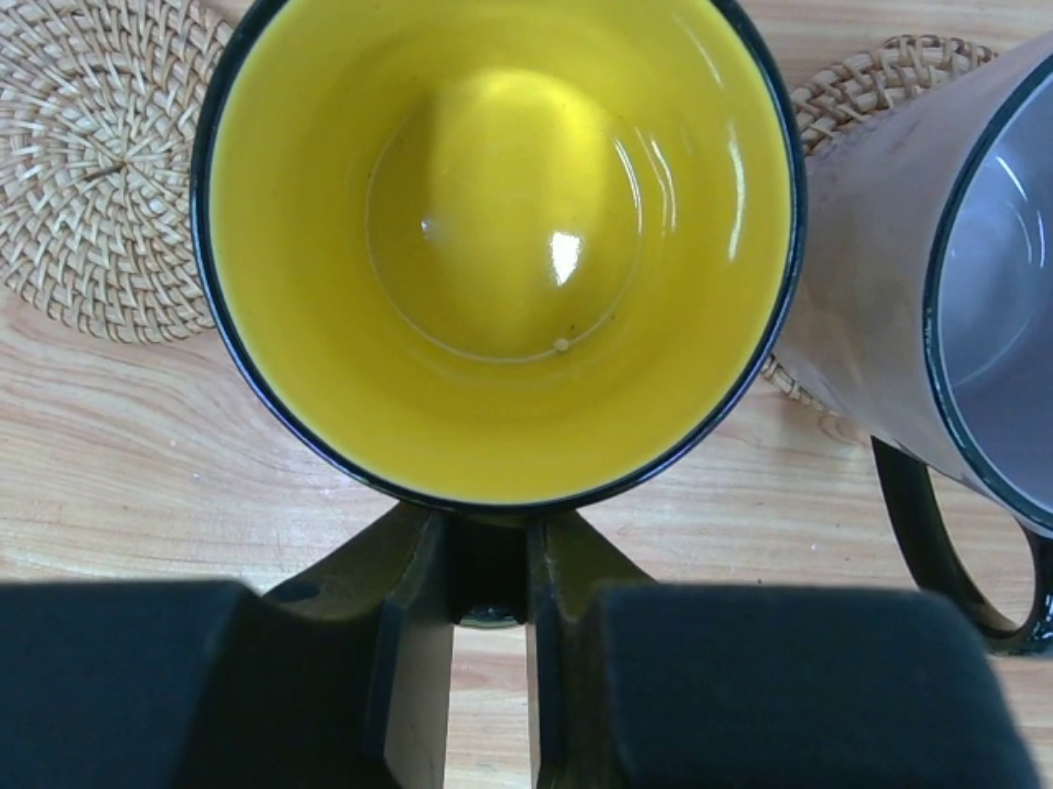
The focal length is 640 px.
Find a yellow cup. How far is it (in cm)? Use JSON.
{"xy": [499, 229], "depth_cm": 13.4}
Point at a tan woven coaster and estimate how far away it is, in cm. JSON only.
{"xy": [104, 78], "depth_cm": 16.9}
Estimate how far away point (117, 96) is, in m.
0.171
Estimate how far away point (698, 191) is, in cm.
11.4
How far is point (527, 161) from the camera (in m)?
0.130
